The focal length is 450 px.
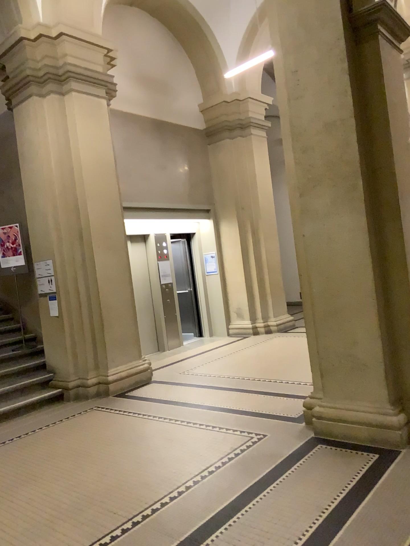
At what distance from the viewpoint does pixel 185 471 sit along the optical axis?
3.25 metres

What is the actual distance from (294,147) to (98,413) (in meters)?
3.37

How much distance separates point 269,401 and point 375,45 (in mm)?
3339

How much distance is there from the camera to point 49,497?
3115 mm

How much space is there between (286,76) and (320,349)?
2256 millimetres

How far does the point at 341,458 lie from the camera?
319cm

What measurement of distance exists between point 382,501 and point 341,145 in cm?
241

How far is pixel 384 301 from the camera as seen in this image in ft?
11.3

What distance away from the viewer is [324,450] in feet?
11.0

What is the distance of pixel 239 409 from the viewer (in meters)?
4.43

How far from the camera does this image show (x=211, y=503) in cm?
278

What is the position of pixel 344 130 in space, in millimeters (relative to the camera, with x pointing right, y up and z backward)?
(1049, 1029, -3402)

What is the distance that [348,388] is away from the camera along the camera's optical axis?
355cm

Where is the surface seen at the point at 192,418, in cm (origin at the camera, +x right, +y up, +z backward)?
(-11, -145, -436)

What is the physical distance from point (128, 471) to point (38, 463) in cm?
89

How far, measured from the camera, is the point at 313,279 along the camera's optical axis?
3709mm

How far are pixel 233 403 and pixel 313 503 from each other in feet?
6.64

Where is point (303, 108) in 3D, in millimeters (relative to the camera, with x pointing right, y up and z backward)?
(787, 1257, -3596)

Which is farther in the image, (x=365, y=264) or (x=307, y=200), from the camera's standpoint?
(x=307, y=200)
